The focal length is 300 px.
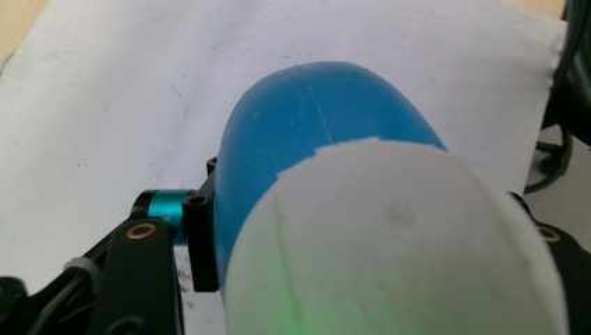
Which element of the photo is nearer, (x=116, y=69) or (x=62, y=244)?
(x=62, y=244)

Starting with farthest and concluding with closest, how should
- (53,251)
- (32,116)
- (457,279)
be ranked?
1. (32,116)
2. (53,251)
3. (457,279)

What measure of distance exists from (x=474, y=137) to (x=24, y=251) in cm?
41.5

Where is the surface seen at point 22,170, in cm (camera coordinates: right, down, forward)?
(-25.9, 0.3, 28.5)

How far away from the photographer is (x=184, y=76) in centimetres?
29.4

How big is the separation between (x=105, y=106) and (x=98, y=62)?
1.98 inches

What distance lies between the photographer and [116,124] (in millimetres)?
288

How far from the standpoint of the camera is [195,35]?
0.993 ft

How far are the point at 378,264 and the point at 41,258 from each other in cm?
32.6

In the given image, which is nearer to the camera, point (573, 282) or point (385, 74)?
point (573, 282)

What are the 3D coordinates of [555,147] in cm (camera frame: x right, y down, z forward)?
(70.7, -5.5, 81.8)

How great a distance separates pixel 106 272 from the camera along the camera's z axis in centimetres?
6.8

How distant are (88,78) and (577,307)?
37.6 centimetres

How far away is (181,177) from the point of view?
274 millimetres

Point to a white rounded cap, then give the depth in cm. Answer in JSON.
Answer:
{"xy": [397, 231], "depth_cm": 6.5}

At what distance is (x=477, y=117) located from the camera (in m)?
0.270

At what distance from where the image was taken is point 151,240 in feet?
0.264

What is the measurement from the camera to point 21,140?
29.1 centimetres
